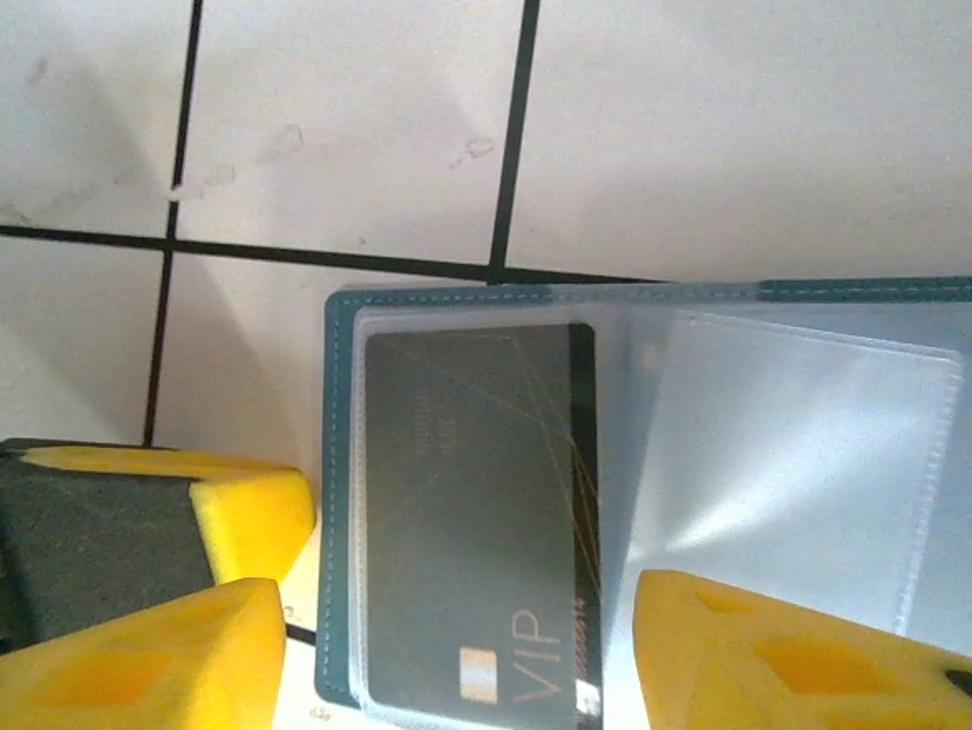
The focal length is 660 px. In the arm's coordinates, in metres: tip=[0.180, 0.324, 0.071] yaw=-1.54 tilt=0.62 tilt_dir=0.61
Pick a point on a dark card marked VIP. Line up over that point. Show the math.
Dark card marked VIP: at (475, 513)
Where the gripper would land: (540, 540)
Error right in the picture ≈ -0.015 m
Error up in the picture ≈ 0.005 m
Picture right, in the arm's axes = (cos(yaw), sin(yaw)) = (cos(-1.54), sin(-1.54)) = (0.031, -1.000)
Picture up, in the arm's axes = (-sin(yaw), cos(yaw)) = (1.000, 0.031)
Move = error right × picture right + error up × picture up = -0.015 × (0.031, -1.000) + 0.005 × (1.000, 0.031) = (0.005, 0.015) m
New position = tip + move = (0.180, 0.324) + (0.005, 0.015) = (0.185, 0.339) m
Distance to move = √(0.005² + 0.015²) = 0.016 m
Lined up before the move (within 0.02 m)? 0.016 < 0.02, so yes
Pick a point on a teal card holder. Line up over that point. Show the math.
Teal card holder: at (339, 463)
Where the gripper would land: (540, 540)
Error right in the picture ≈ -0.051 m
Error up in the picture ≈ 0.016 m
Picture right, in the arm's axes = (cos(yaw), sin(yaw)) = (cos(-1.54), sin(-1.54)) = (0.031, -1.000)
Picture up, in the arm's axes = (-sin(yaw), cos(yaw)) = (1.000, 0.031)
Move = error right × picture right + error up × picture up = -0.051 × (0.031, -1.000) + 0.016 × (1.000, 0.031) = (0.014, 0.051) m
New position = tip + move = (0.180, 0.324) + (0.014, 0.051) = (0.194, 0.375) m
Distance to move = √(0.014² + 0.051²) = 0.053 m
Lined up before the move (within 0.02 m)? 0.053 ≥ 0.02, so no
